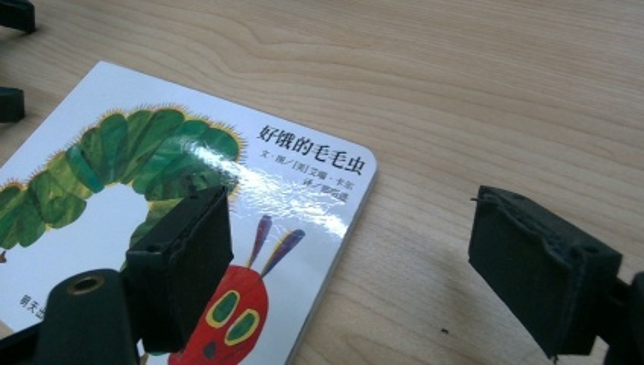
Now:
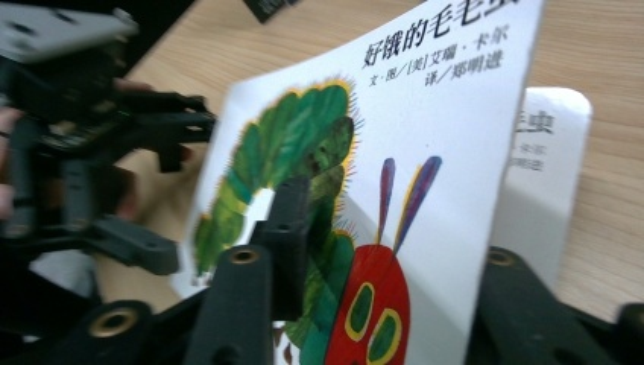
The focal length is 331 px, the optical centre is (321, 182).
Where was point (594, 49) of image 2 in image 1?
[368, 16]
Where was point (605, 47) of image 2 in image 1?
[374, 15]
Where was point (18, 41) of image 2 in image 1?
out of view
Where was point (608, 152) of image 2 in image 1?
[373, 93]
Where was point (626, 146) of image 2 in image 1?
[384, 88]
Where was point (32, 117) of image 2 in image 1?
out of view
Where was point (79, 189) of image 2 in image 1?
out of view
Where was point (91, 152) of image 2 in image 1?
out of view
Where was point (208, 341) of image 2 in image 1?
on the gripper
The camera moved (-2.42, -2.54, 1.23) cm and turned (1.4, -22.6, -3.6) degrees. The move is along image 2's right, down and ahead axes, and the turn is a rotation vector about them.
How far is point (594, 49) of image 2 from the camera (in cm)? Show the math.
Match in image 1: (368, 16)
Lens distortion: small
Without the rotation = (368, 16) rotated by (-1.4, 22.6, 3.6) degrees = (528, 9)
Disparity in x = 528 - 594 = -66 px
Pixels from centre = 528 - 321 = 207 px
Depth = (focal length × move right - pixels from centre × move ahead) / disparity = (331 × (-2.42) - 207 × 1.23) / (-66) = (-801.02 - 254.61) / (-66) = -1055.63 / (-66) = 16.0 cm
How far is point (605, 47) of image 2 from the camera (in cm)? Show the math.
Match in image 1: (374, 15)
Lens distortion: small
Without the rotation = (374, 15) rotated by (-1.4, 22.6, 3.6) degrees = (536, 7)
Disparity in x = 536 - 605 = -69 px
Pixels from centre = 536 - 321 = 215 px
Depth = (focal length × move right - pixels from centre × move ahead) / disparity = (331 × (-2.42) - 215 × 1.23) / (-69) = (-801.02 - 264.45) / (-69) = -1065.47 / (-69) = 15.4 cm
